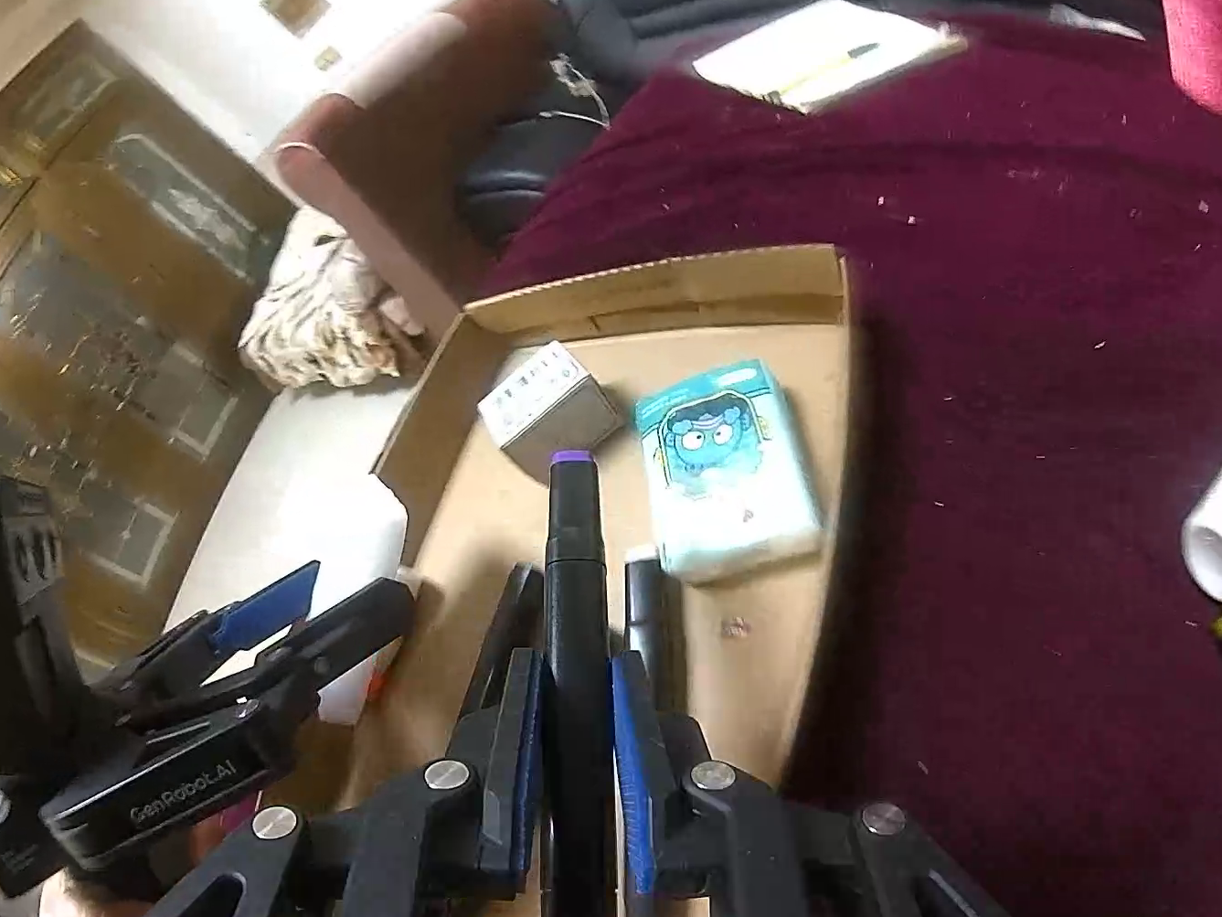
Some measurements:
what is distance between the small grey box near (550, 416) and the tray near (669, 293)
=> 8.0 cm
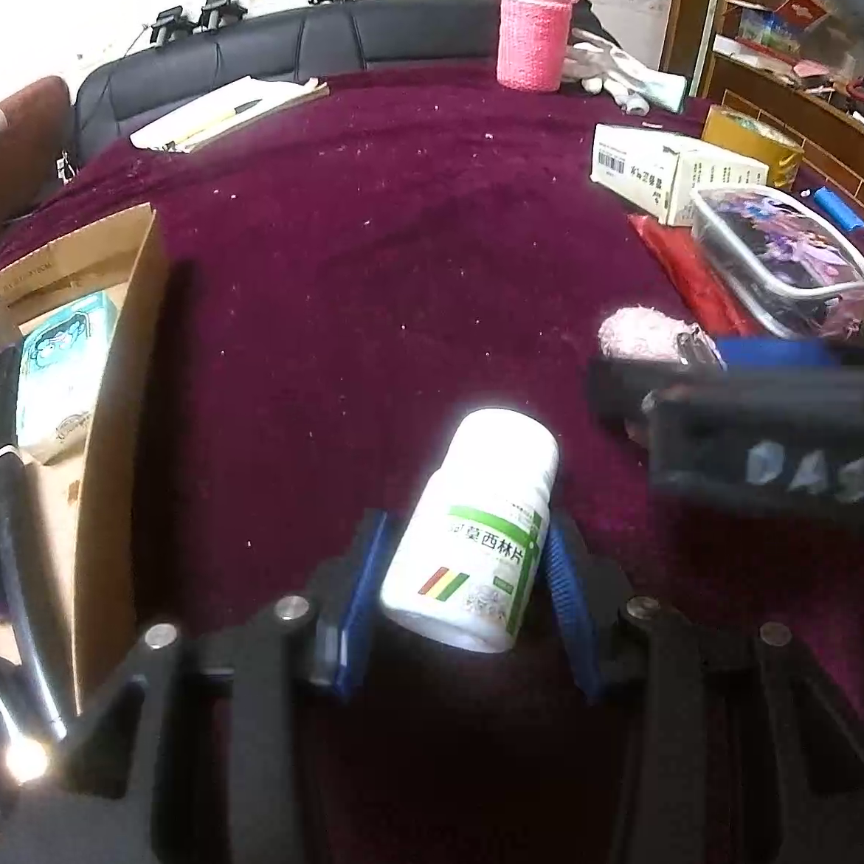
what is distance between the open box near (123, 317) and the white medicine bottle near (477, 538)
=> 14.8 cm
